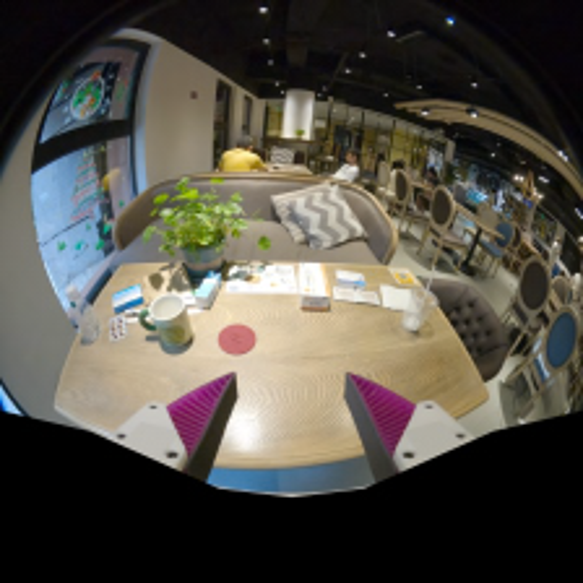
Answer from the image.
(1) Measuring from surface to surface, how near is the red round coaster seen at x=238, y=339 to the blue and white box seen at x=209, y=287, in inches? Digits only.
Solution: 3.4
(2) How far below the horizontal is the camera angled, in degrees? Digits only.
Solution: 39
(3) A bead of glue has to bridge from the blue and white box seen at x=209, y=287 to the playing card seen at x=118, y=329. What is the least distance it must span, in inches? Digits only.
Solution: 8.4
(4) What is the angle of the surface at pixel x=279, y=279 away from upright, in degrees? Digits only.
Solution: 88
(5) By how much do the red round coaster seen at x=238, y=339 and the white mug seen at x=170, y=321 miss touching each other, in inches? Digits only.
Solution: 2.4
